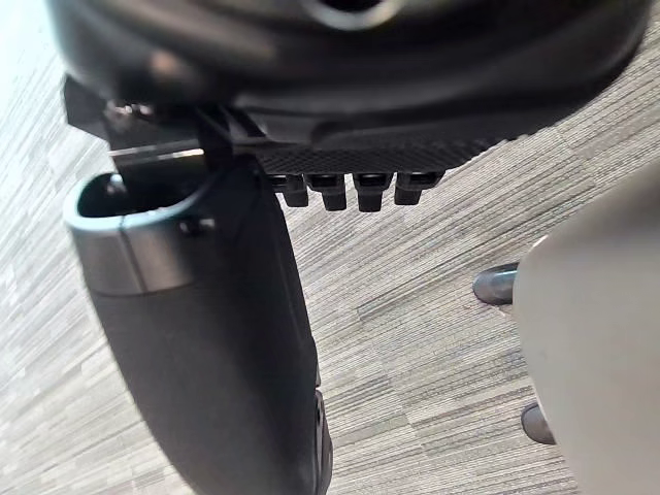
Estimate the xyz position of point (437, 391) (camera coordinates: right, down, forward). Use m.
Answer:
(0.189, 0.262, 0.587)

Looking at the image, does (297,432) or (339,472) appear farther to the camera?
(339,472)

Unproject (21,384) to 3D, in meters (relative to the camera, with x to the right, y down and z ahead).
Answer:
(-1.424, 0.594, 1.369)

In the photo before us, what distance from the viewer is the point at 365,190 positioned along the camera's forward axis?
0.122m

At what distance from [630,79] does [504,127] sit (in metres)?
0.660

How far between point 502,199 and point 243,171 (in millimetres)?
586

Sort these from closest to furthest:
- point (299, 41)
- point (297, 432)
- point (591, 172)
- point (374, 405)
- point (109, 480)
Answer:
1. point (299, 41)
2. point (297, 432)
3. point (591, 172)
4. point (374, 405)
5. point (109, 480)

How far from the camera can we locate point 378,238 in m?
0.647

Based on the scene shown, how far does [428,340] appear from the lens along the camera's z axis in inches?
23.43

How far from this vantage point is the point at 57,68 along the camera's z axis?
1350mm

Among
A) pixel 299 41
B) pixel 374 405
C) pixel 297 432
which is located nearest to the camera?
pixel 299 41

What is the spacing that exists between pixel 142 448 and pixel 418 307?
99.5 centimetres

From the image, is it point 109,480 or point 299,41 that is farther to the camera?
point 109,480

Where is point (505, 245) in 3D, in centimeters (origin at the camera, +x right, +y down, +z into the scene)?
(29.3, -1.1, 54.1)

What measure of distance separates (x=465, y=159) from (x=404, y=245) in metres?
0.548

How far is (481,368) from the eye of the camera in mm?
555

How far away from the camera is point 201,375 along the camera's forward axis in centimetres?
4.9

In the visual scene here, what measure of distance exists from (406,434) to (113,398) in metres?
1.010

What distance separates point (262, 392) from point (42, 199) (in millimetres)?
1825

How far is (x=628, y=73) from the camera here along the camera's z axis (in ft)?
1.555

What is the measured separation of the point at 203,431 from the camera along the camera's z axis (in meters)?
0.053

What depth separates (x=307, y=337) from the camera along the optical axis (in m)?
0.082

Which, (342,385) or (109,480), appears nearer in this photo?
(342,385)
